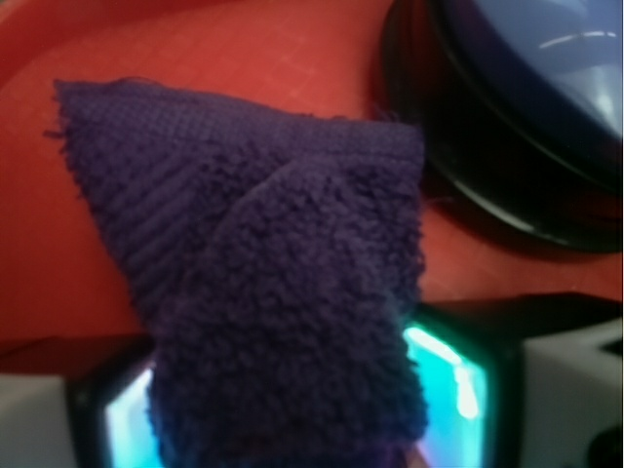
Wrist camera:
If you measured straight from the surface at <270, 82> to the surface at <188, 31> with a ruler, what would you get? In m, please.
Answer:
0.029 metres
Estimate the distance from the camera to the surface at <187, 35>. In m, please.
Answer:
0.088 metres
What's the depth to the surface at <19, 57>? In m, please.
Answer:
0.083 metres
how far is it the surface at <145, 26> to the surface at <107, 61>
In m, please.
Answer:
0.015 metres
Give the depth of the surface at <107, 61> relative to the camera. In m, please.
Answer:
0.086 metres
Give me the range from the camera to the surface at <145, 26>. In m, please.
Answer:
0.088 metres
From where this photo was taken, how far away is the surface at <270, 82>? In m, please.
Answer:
0.086 metres
